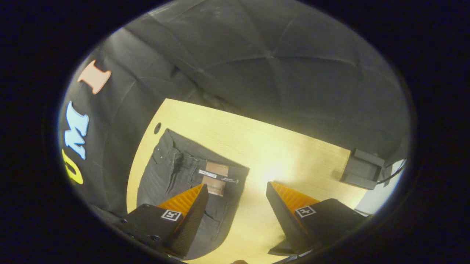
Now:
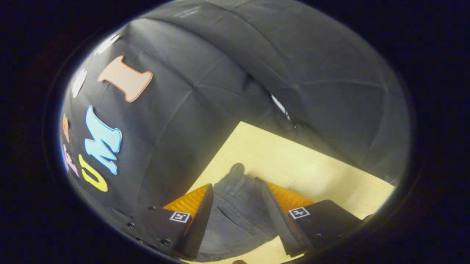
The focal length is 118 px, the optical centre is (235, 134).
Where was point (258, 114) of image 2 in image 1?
[183, 95]
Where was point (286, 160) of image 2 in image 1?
[178, 115]
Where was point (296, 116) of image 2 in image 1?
[209, 91]
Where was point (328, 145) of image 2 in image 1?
[246, 116]
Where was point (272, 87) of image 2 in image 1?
[189, 73]
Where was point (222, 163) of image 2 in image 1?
[151, 129]
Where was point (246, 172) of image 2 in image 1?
[160, 129]
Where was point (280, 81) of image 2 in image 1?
[192, 68]
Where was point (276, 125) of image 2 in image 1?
[200, 103]
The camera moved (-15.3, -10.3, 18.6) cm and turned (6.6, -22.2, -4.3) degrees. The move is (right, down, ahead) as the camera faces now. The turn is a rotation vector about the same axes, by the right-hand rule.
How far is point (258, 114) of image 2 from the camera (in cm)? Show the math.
Same point in image 1: (183, 95)
Lens distortion: too large to triangulate
Estimated depth ≈ 59.3 cm
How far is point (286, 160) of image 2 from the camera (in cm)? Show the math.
Same point in image 1: (178, 115)
Lens distortion: too large to triangulate
Estimated depth ≈ 23.8 cm
